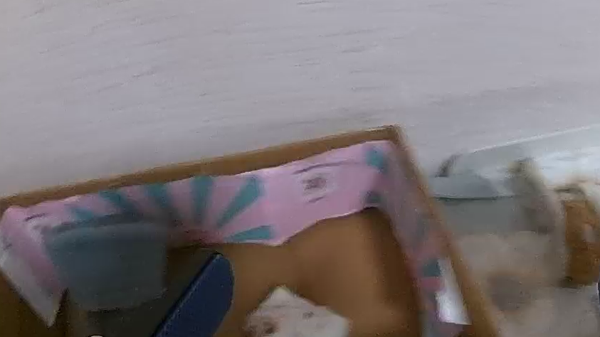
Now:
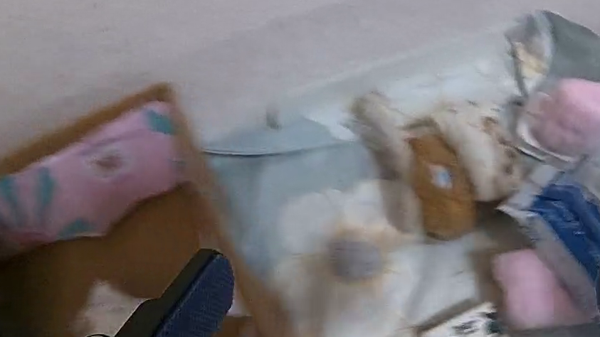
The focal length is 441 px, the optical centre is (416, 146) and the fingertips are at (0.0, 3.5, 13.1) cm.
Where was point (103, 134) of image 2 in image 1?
[324, 158]
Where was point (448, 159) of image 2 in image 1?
[593, 221]
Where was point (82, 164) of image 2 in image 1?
[293, 180]
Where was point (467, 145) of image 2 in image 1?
out of view
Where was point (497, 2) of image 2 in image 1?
out of view
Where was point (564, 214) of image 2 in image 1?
out of view
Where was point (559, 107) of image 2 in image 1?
out of view
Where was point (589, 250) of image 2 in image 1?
out of view
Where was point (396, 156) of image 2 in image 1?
[551, 213]
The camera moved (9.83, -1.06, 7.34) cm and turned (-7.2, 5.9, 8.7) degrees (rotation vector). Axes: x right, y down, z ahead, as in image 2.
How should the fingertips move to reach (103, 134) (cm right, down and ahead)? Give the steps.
Match in image 1: (324, 158)
Lens distortion: too large to triangulate
Depth by eye ≈ 22.7 cm
Right of the camera ≈ -19.8 cm
Down from the camera ≈ -0.8 cm
From the fingertips = (right, down, depth) - fingertips = (-19.8, -0.8, 22.7) - (0.0, 3.5, 13.1) = (-19.8, -4.3, 9.6) cm
Between the fingers? no
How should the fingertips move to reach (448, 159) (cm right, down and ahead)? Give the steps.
Match in image 1: (593, 221)
Lens distortion: too large to triangulate
Depth by eye ≈ 31.0 cm
Right of the camera = (x - centre x) · depth / focal length = (448 - 416) · 31.0 / 441 = 2.2 cm
Down from the camera = (y - centre y) · depth / focal length = (159 - 146) · 31.0 / 441 = 0.9 cm
From the fingertips = (right, down, depth) - fingertips = (2.2, 0.9, 31.0) - (0.0, 3.5, 13.1) = (2.2, -2.6, 17.9) cm
Between the fingers? no
